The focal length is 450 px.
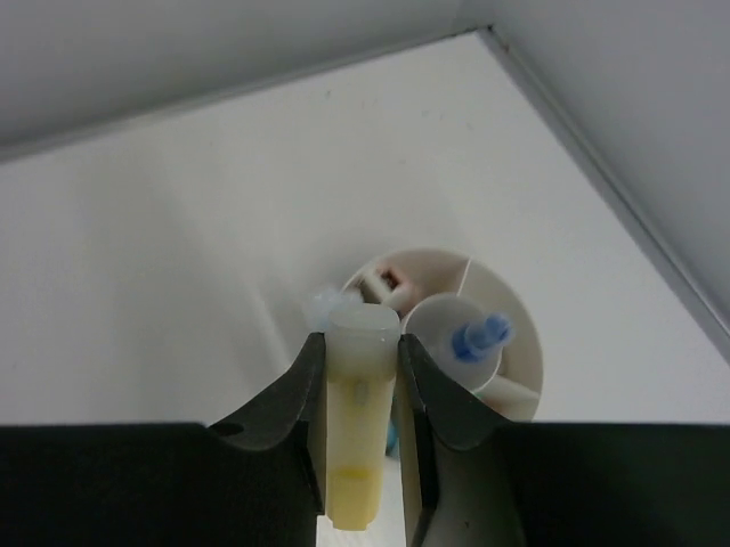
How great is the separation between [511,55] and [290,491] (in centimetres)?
64.0

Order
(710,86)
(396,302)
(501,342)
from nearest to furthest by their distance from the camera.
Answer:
(501,342) → (396,302) → (710,86)

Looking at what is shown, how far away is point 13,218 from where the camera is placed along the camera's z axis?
1.164ft

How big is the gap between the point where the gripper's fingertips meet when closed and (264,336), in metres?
0.23

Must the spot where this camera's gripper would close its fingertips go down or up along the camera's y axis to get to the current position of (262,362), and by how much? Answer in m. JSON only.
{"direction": "down", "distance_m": 0.045}

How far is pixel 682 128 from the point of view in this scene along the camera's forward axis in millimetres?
467

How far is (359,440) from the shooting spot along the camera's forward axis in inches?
6.15

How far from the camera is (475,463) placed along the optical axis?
0.149 ft

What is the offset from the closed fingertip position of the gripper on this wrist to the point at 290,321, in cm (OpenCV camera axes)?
(-6.6, 1.4, 22.2)

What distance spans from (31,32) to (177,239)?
231mm

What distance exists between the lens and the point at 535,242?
17.91 inches

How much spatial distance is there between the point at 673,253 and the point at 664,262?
0.03m

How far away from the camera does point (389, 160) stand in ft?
1.49

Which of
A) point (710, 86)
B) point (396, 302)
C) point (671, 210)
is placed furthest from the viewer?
point (671, 210)

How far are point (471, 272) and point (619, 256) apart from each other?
24.6cm

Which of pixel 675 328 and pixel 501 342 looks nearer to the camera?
pixel 501 342

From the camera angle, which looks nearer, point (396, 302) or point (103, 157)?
point (396, 302)

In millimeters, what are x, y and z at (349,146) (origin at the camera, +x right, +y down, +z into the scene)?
(-24, -133, 450)

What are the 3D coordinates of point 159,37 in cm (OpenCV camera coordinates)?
(-22.0, -24.9, 45.6)

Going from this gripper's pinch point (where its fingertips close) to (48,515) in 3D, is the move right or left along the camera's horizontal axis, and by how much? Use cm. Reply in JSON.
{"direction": "left", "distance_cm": 1.9}

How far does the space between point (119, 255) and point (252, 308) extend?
116mm

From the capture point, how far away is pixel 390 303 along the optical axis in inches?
11.69

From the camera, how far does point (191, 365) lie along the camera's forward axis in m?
0.34

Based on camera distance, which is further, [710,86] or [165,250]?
[710,86]

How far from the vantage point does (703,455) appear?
3.2 centimetres

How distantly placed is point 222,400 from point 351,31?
491 mm

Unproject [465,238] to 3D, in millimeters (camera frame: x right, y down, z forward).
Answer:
(90, -39, 438)
